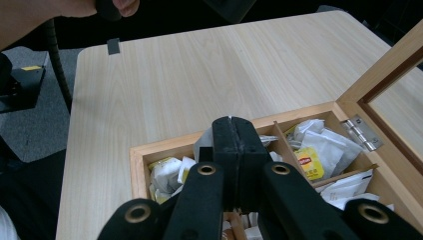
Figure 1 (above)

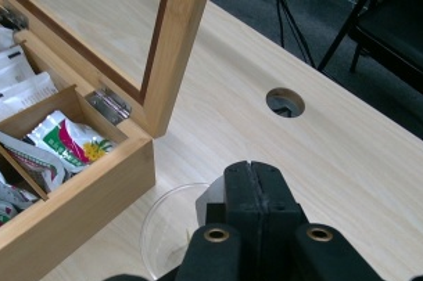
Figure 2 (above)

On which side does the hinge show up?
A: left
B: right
A
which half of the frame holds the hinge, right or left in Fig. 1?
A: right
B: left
A
